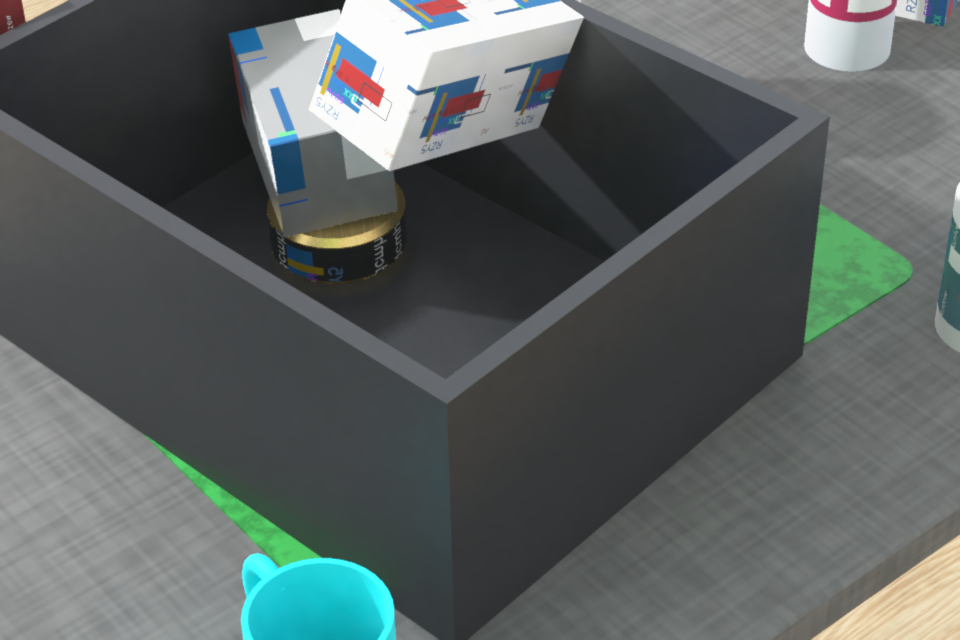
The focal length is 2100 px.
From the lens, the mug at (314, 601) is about 1.023 m away.
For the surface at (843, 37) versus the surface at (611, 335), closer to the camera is the surface at (611, 335).
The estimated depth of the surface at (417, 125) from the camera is 1.128 m.
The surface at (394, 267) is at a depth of 1.295 m.
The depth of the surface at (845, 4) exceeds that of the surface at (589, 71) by 0.209 m.
